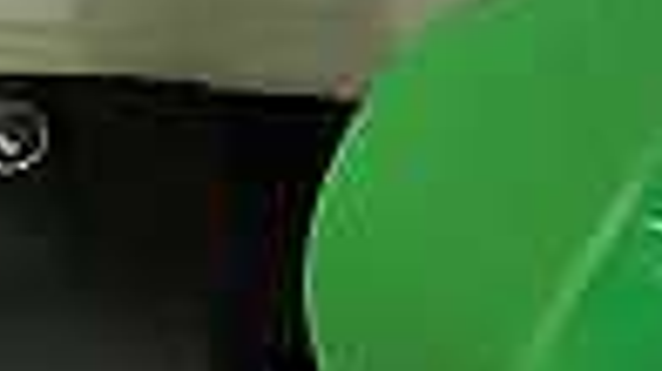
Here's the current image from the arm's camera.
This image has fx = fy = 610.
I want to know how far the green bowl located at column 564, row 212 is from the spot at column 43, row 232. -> 0.401m.
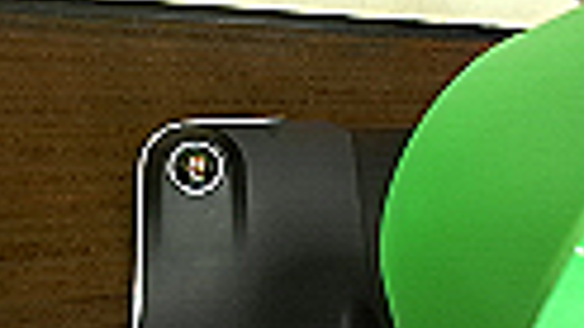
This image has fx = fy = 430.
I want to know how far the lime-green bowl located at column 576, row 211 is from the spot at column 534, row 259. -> 0.015m.
